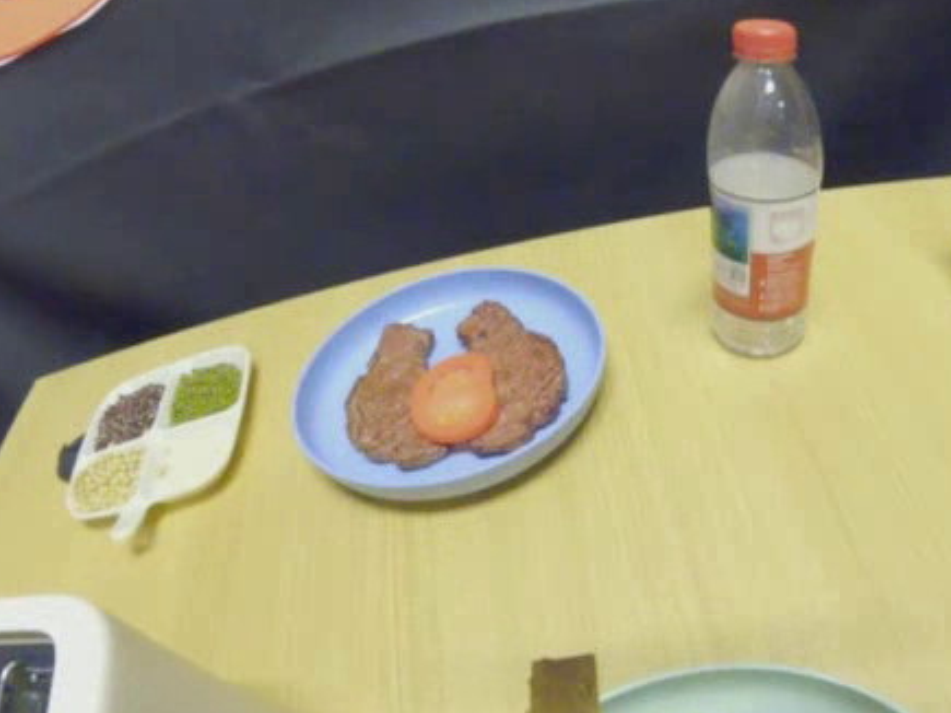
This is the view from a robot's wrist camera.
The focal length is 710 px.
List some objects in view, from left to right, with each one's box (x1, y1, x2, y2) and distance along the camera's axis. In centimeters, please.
white divided tray: [66, 346, 251, 538]; 42.4 cm
blue plate: [293, 267, 606, 501]; 50.5 cm
cooked meat patty: [345, 324, 450, 470]; 43.2 cm
tomato slice: [409, 352, 498, 446]; 41.6 cm
cooked meat patty: [457, 300, 566, 457]; 43.8 cm
clear plastic bottle: [708, 20, 824, 356]; 33.4 cm

